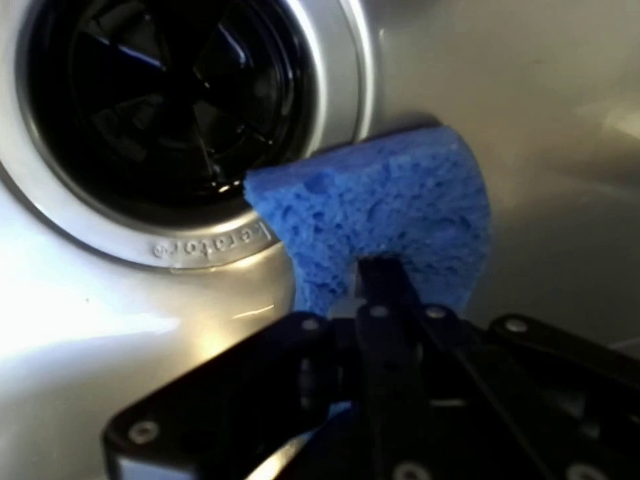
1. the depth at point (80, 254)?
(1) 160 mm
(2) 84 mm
1
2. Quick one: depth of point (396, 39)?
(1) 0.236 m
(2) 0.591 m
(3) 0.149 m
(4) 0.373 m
3
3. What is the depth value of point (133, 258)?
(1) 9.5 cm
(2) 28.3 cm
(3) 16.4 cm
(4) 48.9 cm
3
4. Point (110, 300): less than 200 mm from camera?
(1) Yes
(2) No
1
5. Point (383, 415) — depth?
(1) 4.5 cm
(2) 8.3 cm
2
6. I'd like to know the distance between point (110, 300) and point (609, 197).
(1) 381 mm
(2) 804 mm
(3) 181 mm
3
